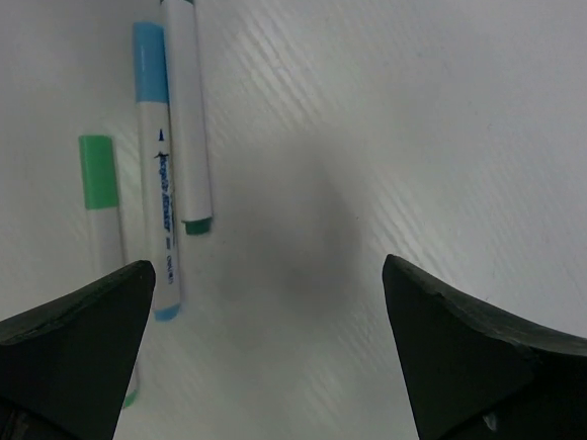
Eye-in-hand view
The real-world distance between the light blue cap at [150, 61] and the light green cap at [97, 172] is approximately 5.0 centimetres.
Side to side, the width of the light blue cap at [150, 61] is about 1.2 centimetres.
In this image, the depth of the light green cap at [97, 172] is roughly 16.5 centimetres.
Measured along its longest side, the light blue cap at [150, 61] is about 3.1 centimetres.
From where the picture was taken, the light blue cap at [150, 61] is about 15.8 centimetres away.
